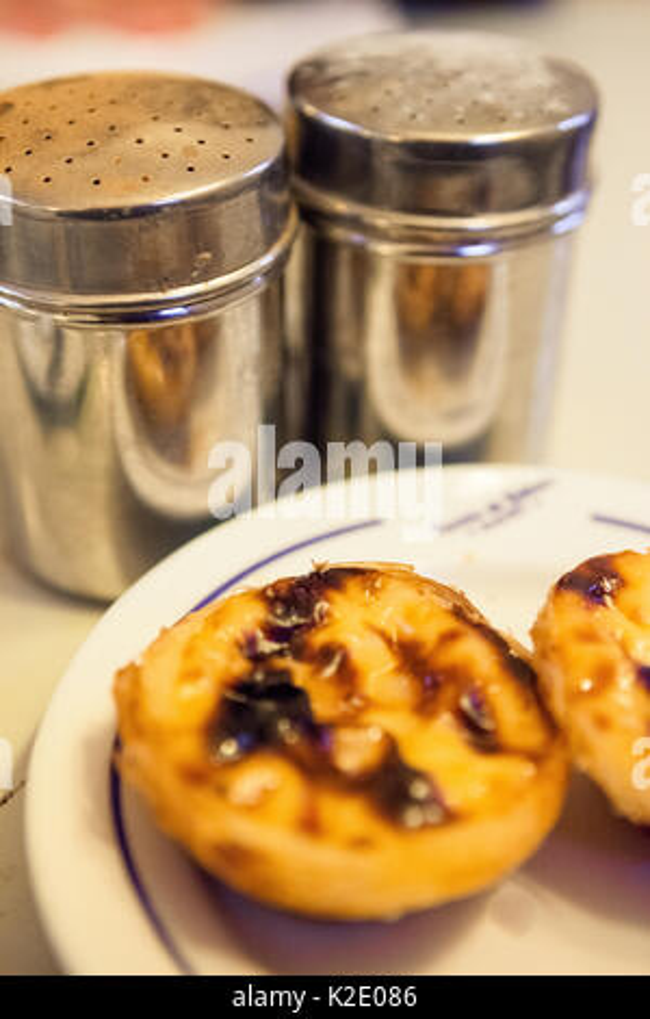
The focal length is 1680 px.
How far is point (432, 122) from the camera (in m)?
0.333
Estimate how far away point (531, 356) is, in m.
0.368
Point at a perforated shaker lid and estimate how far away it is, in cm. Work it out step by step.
Location: (440, 129)
Edge pixels: (289, 120), (588, 137)
Size in pixels = √((588 − 289)² + (137 − 120)²) = 299 px
Actual size ≈ 6.1 cm
Depth = focal length × actual size ÷ size in pixels = 1680 × 6.1 ÷ 299 = 34.3 cm
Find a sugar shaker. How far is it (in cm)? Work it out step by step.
Location: (436, 235)
Edge pixels: (427, 439), (445, 35)
Size in pixels = √((445 − 427)² + (439 − 35)²) = 404 px
Actual size ≈ 8.4 cm
Depth = focal length × actual size ÷ size in pixels = 1680 × 8.4 ÷ 404 = 34.9 cm
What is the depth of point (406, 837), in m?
0.253
